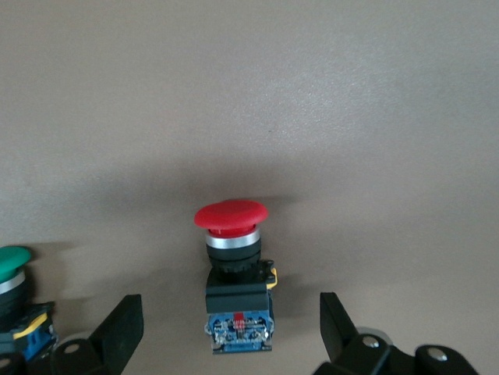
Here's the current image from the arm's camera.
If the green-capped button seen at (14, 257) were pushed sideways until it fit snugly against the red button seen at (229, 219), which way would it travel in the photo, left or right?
Right.
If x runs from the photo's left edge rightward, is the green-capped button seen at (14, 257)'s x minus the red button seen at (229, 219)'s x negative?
Yes.
